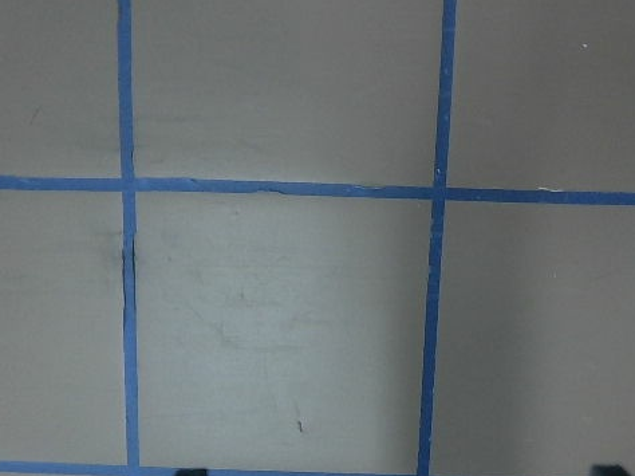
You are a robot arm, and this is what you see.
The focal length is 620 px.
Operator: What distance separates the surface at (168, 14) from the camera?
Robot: 47.1 centimetres
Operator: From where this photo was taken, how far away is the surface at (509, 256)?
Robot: 48.0 centimetres
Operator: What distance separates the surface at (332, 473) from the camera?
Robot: 50.9 centimetres
